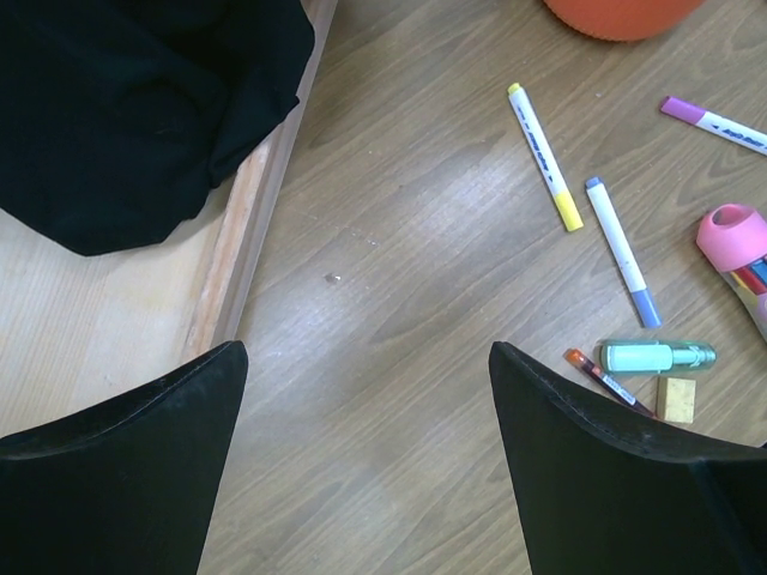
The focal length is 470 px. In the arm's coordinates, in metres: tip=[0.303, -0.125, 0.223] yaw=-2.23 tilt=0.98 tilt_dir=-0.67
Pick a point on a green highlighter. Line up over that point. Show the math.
Green highlighter: at (657, 356)
Spot straight below the gripper: (374, 348)
Error right in the image: about 0.210 m
Error up in the image: about -0.007 m
Image right, in the arm's axes = (cos(yaw), sin(yaw)) = (cos(-2.23), sin(-2.23)) = (-0.612, -0.790)
Image up, in the arm's axes = (-sin(yaw), cos(yaw)) = (0.790, -0.612)
Move = error right * image right + error up * image up = 0.210 * (-0.612, -0.790) + (-0.007) * (0.790, -0.612) = (-0.134, -0.162) m
New position = tip + move = (0.303, -0.125) + (-0.134, -0.162) = (0.169, -0.287) m
Distance to move = sqrt((-0.134)^2 + (-0.162)^2) = 0.210 m
Lined up before moving (within 0.02 m)? 0.210 >= 0.02, so no
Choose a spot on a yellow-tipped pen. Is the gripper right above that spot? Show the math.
Yellow-tipped pen: at (545, 156)
Spot straight below the gripper: (374, 348)
Error right in the image: about 0.132 m
Error up in the image: about 0.145 m
Image right, in the arm's axes = (cos(yaw), sin(yaw)) = (cos(-2.23), sin(-2.23)) = (-0.612, -0.790)
Image up, in the arm's axes = (-sin(yaw), cos(yaw)) = (0.790, -0.612)
Move = error right * image right + error up * image up = 0.132 * (-0.612, -0.790) + 0.145 * (0.790, -0.612) = (0.034, -0.193) m
New position = tip + move = (0.303, -0.125) + (0.034, -0.193) = (0.337, -0.318) m
Distance to move = sqrt(0.034^2 + (-0.193)^2) = 0.196 m
Lined up (within 0.02 m)? 0.196 >= 0.02, so no
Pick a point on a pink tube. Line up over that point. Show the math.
Pink tube: at (738, 246)
Spot straight below the gripper: (374, 348)
Error right in the image: about 0.258 m
Error up in the image: about 0.071 m
Image right, in the arm's axes = (cos(yaw), sin(yaw)) = (cos(-2.23), sin(-2.23)) = (-0.612, -0.790)
Image up, in the arm's axes = (-sin(yaw), cos(yaw)) = (0.790, -0.612)
Move = error right * image right + error up * image up = 0.258 * (-0.612, -0.790) + 0.071 * (0.790, -0.612) = (-0.102, -0.247) m
New position = tip + move = (0.303, -0.125) + (-0.102, -0.247) = (0.201, -0.372) m
Distance to move = sqrt((-0.102)^2 + (-0.247)^2) = 0.267 m
Lined up before moving (within 0.02 m)? 0.267 >= 0.02, so no
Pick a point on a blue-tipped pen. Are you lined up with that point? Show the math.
Blue-tipped pen: at (622, 249)
Spot straight below the gripper: (374, 348)
Error right in the image: about 0.189 m
Error up in the image: about 0.073 m
Image right, in the arm's axes = (cos(yaw), sin(yaw)) = (cos(-2.23), sin(-2.23)) = (-0.612, -0.790)
Image up, in the arm's axes = (-sin(yaw), cos(yaw)) = (0.790, -0.612)
Move = error right * image right + error up * image up = 0.189 * (-0.612, -0.790) + 0.073 * (0.790, -0.612) = (-0.058, -0.194) m
New position = tip + move = (0.303, -0.125) + (-0.058, -0.194) = (0.245, -0.319) m
Distance to move = sqrt((-0.058)^2 + (-0.194)^2) = 0.202 m
Lined up (within 0.02 m)? 0.202 >= 0.02, so no
